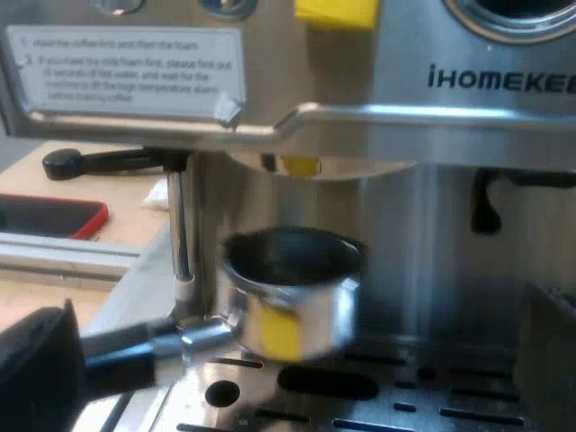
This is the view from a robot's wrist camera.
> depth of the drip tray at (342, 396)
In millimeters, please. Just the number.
298
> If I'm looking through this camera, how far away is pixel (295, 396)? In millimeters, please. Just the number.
297
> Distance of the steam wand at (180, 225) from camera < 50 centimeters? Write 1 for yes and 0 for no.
1
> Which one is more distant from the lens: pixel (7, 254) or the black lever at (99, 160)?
black lever at (99, 160)
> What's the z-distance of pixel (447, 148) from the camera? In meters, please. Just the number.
0.158
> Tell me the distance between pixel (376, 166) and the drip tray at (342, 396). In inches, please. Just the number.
6.1
